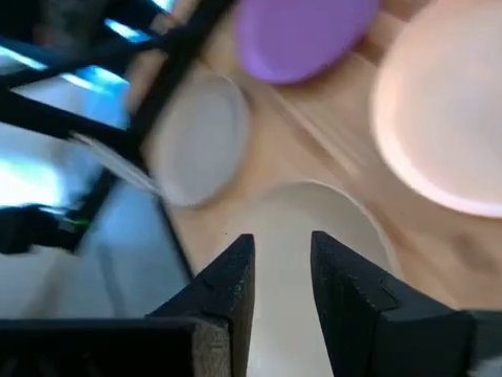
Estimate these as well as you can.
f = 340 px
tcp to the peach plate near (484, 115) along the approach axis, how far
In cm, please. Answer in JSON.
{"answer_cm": 15.8}

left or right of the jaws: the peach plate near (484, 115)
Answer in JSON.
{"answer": "right"}

